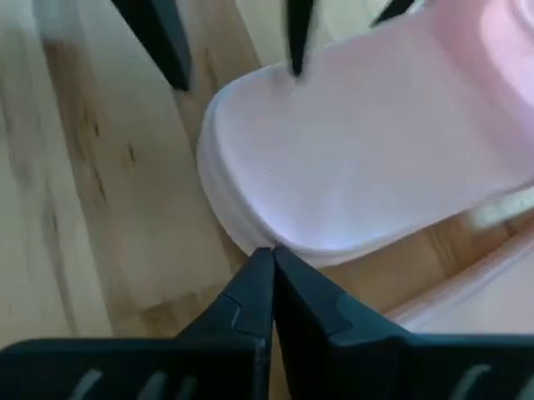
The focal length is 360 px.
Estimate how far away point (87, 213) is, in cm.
12.5
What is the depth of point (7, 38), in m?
0.14
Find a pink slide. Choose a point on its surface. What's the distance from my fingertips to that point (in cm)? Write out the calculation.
Where the fingertips would meet: pixel (273, 263), depth ≈ 10.9 cm
Pink slide: pixel (433, 117), depth ≈ 14.8 cm
Forward = object depth − fingertip depth = 14.8 − 10.9 = 3.9 cm
Right of the fingertips ≈ 7.0 cm
Down from the fingertips ≈ -5.3 cm
Distance = √(forward² + right² + down²) = √(3.9² + 7.0² + (-5.3)²) = 9.6 cm
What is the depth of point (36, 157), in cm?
12.8
